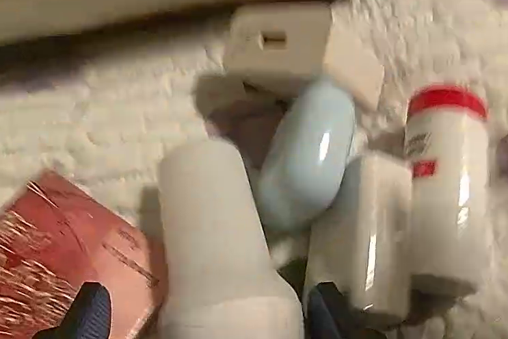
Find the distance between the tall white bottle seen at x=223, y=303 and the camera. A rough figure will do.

0.10m

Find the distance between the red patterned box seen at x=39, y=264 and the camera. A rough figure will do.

0.14m

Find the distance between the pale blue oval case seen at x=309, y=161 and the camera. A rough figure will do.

0.13m

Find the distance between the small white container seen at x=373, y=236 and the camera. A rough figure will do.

0.12m

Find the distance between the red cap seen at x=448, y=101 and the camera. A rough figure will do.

0.14m

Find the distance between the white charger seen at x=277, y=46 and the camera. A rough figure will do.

0.15m

